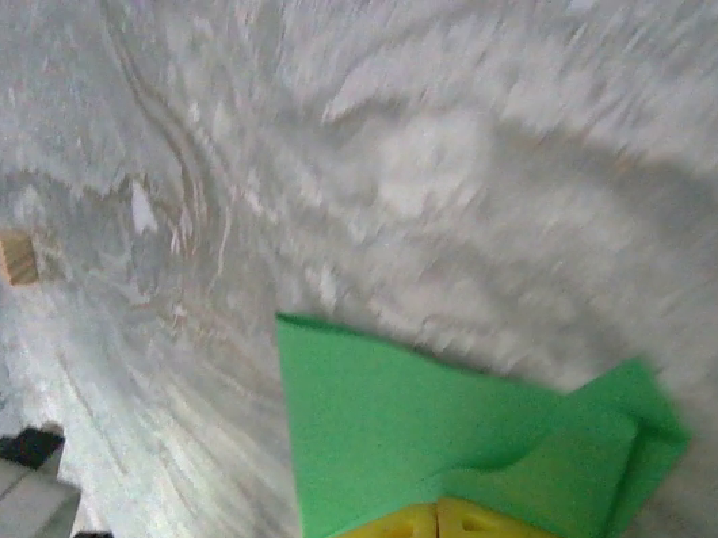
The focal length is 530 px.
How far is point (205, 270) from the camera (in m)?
0.15
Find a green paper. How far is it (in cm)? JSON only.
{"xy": [397, 427], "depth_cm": 9.9}
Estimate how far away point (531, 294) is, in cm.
7.3
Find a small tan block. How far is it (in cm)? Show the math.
Position in the image: (18, 267)
Endpoints: (18, 232), (18, 283)
Span in pixels = 283 - 232 = 51 px
Actual span ≈ 3.2 cm
Depth = focal length · actual span / span in pixels = 530 · 3.2 / 51 = 33.3 cm
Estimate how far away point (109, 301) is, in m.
0.23
